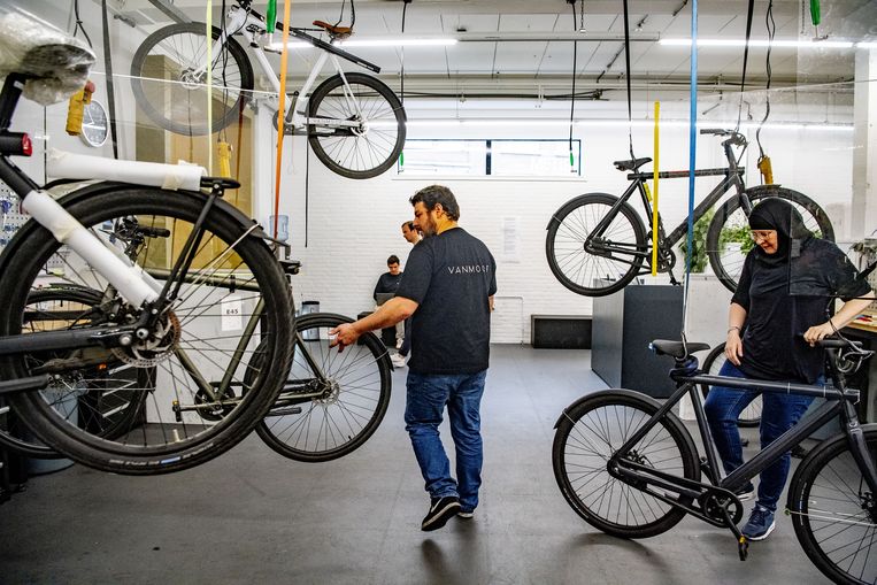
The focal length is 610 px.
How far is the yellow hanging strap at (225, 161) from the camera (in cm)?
322.5
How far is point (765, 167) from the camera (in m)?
3.601
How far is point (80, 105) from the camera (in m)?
1.782
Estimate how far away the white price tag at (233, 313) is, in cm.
443.0
